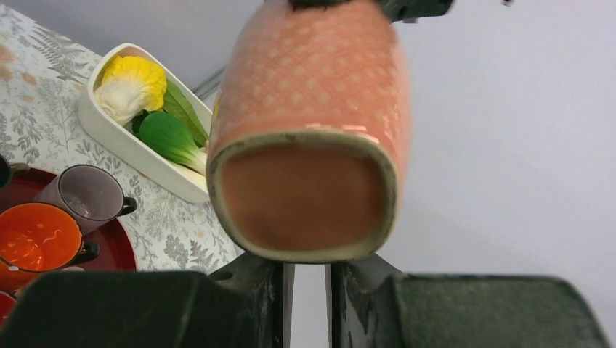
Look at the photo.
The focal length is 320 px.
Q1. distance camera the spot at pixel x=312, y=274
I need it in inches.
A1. 27.9 in.

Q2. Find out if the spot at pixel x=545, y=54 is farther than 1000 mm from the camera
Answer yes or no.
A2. No.

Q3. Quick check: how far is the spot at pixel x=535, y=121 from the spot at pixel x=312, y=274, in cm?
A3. 53.5 cm.

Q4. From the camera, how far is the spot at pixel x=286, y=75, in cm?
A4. 7.3 cm.

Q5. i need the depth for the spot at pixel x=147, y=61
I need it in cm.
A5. 68.2 cm.

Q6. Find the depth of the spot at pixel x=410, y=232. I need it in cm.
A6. 62.4 cm.

